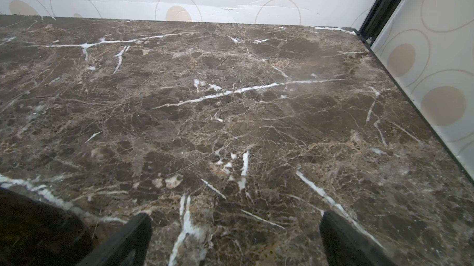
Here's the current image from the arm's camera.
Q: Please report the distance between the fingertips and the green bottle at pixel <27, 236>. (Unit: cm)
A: The fingertips are 17.7 centimeters from the green bottle at pixel <27, 236>.
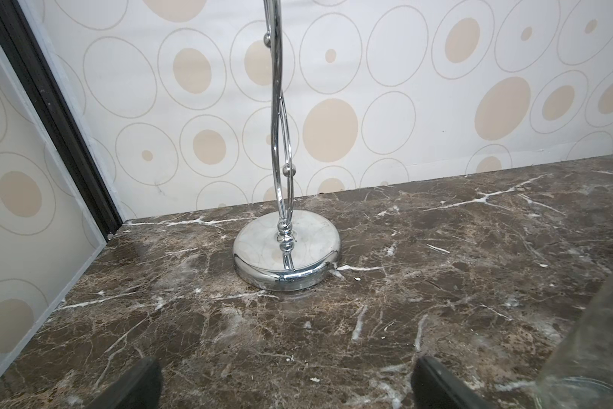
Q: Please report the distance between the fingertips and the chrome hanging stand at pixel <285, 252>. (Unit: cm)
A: The fingertips are 21.7 centimeters from the chrome hanging stand at pixel <285, 252>.
